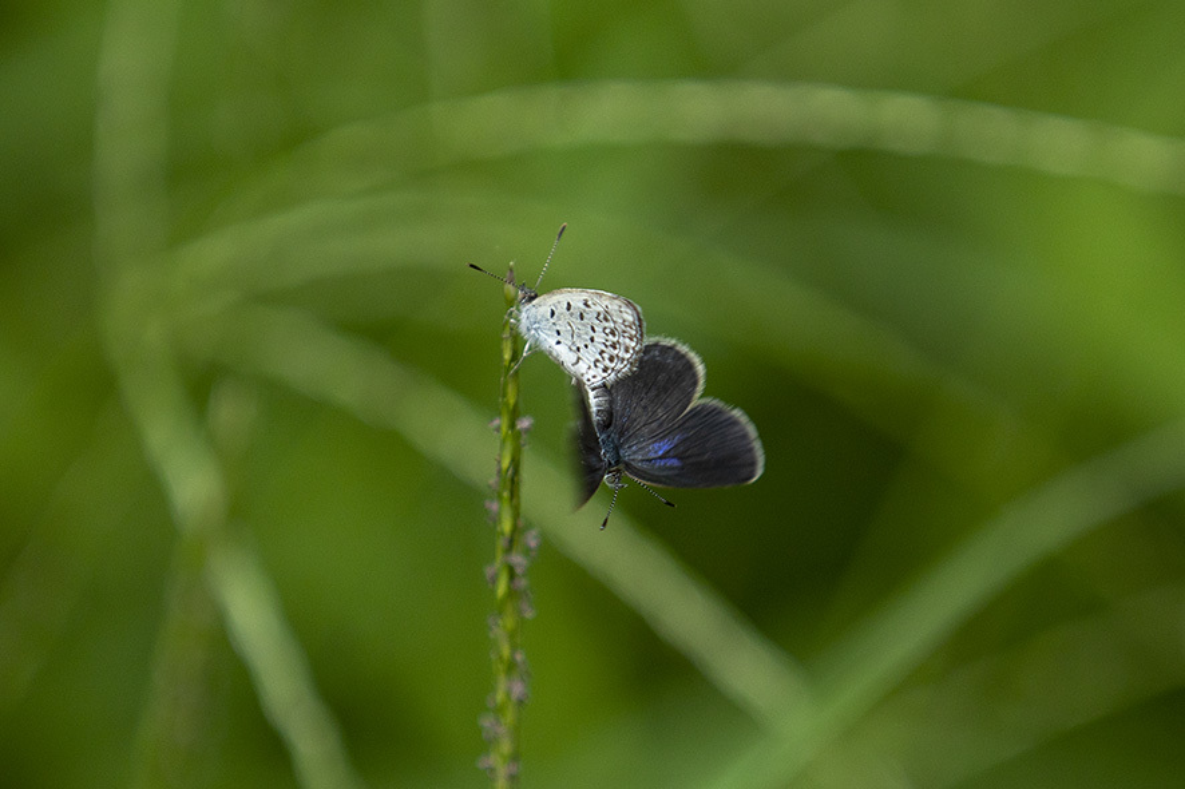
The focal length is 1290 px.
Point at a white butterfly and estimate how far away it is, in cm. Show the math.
Location: (581, 329)
Edges: (470, 265), (637, 361)
Span in the image = √((637 - 470)² + (361 - 265)²) = 193 px
Real span ≈ 1.6 cm
Depth = focal length · real span / span in the image = 1290 · 1.6 / 193 = 10.7 cm
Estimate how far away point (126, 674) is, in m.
0.13
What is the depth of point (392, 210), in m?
0.14
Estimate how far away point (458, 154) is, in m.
0.14
